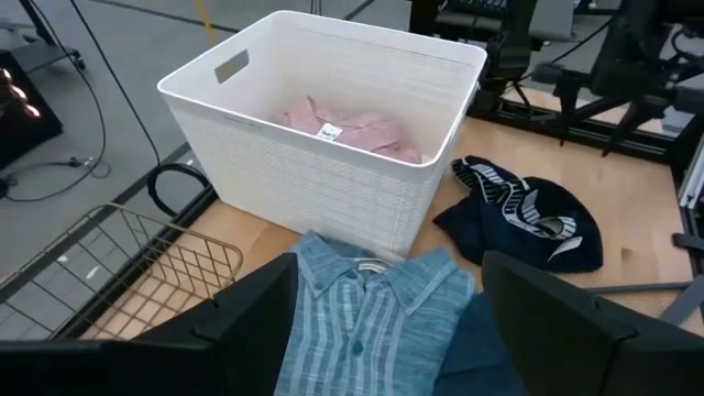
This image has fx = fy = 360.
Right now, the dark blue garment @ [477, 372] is 29.8 cm from the gripper tips.
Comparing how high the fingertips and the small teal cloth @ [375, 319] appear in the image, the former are higher.
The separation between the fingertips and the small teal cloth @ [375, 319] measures 29.9 cm.
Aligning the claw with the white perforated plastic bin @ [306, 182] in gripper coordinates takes 7.1 cm left and 7.2 cm down.
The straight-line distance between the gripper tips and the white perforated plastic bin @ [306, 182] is 34.0 cm.
